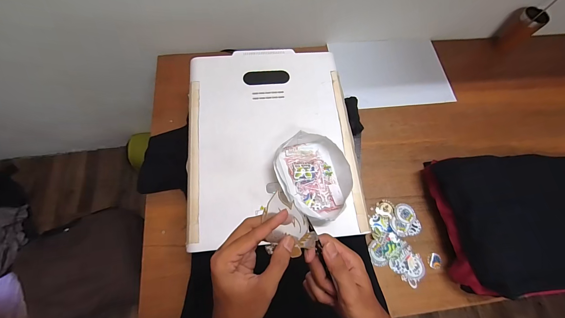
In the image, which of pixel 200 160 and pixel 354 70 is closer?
pixel 200 160

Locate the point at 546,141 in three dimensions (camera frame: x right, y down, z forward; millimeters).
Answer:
(896, -59, 865)

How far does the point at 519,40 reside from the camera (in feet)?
3.058

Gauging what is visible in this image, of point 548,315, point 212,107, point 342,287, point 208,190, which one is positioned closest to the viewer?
point 342,287

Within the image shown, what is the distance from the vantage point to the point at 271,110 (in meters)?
0.651

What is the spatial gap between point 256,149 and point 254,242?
0.351 meters

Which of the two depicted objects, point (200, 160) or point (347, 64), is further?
point (347, 64)

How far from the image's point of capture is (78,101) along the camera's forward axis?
156.9 centimetres

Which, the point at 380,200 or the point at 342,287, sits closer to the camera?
the point at 342,287

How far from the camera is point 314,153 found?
2.015ft

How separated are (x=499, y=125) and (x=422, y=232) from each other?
0.468 meters

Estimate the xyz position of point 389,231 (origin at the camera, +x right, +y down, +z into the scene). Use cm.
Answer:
(30.3, 20.7, 72.6)

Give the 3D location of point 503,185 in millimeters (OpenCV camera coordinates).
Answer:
(659, 79, 762)

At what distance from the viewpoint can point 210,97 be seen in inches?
25.89

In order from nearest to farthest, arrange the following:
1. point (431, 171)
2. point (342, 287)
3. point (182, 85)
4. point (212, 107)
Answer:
point (342, 287) < point (212, 107) < point (431, 171) < point (182, 85)

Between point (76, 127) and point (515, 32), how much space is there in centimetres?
227.2

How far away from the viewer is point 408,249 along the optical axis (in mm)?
707

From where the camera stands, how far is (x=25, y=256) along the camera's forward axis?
2.923 ft

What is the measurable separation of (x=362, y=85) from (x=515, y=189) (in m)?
0.625

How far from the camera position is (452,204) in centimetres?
69.1

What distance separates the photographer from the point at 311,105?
0.660 metres

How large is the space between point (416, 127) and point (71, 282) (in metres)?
1.296

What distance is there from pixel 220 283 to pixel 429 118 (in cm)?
87.1
